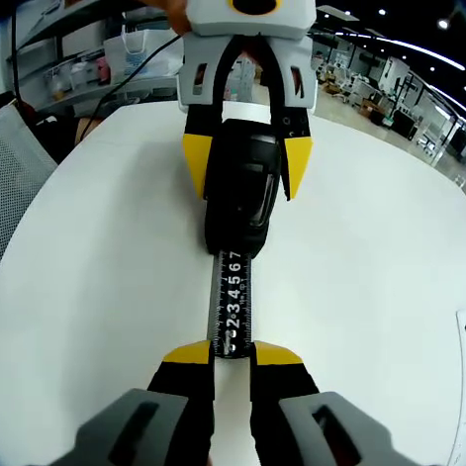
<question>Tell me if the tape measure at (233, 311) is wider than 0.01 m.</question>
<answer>Yes</answer>
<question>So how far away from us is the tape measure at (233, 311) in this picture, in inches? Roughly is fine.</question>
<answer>The camera is 5 in from the tape measure at (233, 311).</answer>
